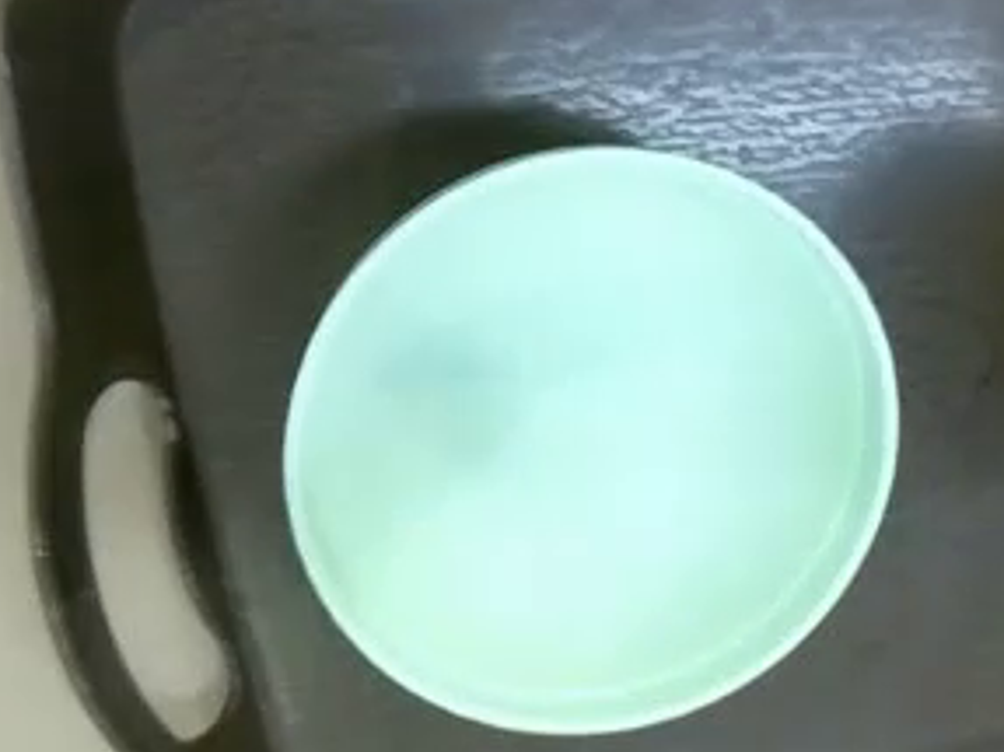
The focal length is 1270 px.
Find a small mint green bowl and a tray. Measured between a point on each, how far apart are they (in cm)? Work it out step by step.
Small mint green bowl: at (589, 438), depth: about 27.8 cm
Tray: at (977, 19), depth: about 27.4 cm
Offset in the image plane: about 13.0 cm
Depth offset = 27.8 - 27.4 = 0.4 cm
Total distance = sqrt(offset in the image plane^2 + depth offset^2) = sqrt(13.0^2 + 0.4^2) = 13.0 cm
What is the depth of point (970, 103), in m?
0.28
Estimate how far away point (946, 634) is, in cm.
32.8
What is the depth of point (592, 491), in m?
0.28
